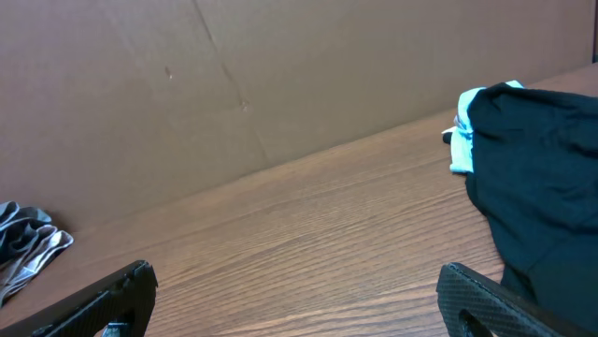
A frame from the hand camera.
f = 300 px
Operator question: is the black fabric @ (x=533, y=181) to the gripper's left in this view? nope
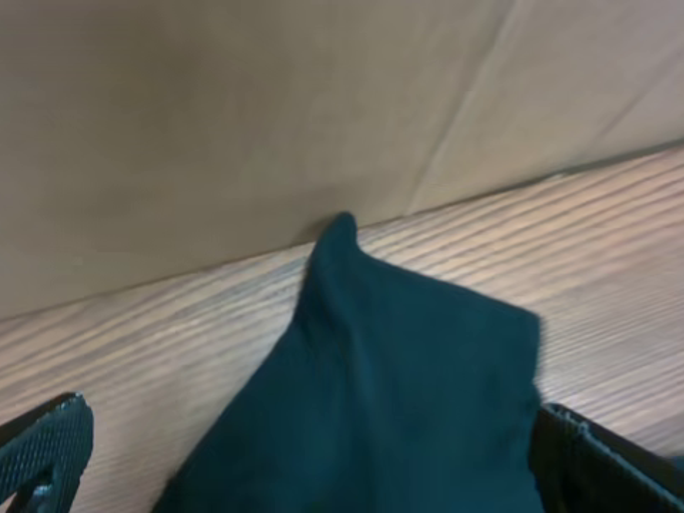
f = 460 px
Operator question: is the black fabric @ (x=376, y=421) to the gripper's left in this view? nope
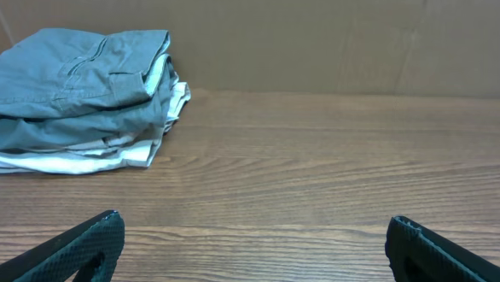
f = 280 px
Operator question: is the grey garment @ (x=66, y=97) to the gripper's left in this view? yep
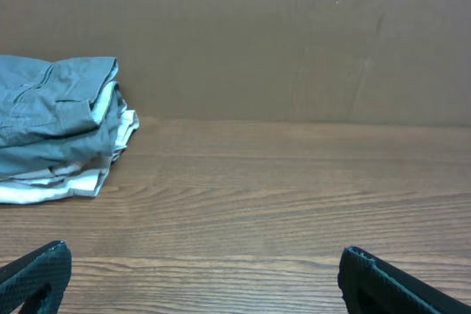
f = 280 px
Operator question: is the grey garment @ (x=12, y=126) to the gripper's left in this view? yep
